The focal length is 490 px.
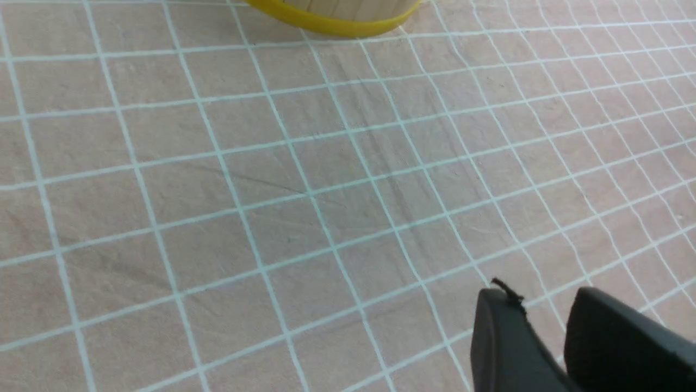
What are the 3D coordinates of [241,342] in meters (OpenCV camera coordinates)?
(-0.058, 0.074, 0.261)

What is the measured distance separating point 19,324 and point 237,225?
115 millimetres

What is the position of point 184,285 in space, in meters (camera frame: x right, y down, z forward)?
(-0.089, 0.044, 0.263)

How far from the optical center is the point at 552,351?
0.393 feet

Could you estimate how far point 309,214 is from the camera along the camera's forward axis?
31.6 cm

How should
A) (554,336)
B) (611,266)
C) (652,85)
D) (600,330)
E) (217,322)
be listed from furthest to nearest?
(652,85), (611,266), (554,336), (217,322), (600,330)

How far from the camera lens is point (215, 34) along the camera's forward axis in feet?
1.141

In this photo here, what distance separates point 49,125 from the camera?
0.895ft

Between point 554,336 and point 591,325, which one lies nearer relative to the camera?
point 591,325

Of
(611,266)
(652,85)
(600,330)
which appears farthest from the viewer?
(652,85)

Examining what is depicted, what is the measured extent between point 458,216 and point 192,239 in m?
0.192

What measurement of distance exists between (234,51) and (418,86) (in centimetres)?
15.7

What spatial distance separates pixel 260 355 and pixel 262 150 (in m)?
0.131

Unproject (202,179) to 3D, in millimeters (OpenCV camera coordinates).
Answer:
(-90, -14, 296)

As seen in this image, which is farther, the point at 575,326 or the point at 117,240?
the point at 117,240

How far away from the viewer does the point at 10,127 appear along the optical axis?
0.865 ft

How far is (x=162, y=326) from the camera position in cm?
24.9

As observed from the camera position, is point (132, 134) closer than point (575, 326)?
No

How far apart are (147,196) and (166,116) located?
56 millimetres

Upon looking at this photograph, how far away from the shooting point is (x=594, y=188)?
0.453 m

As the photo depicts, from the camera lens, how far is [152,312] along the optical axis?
251 mm

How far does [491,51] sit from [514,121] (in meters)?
0.084

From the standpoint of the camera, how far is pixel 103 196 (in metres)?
0.268
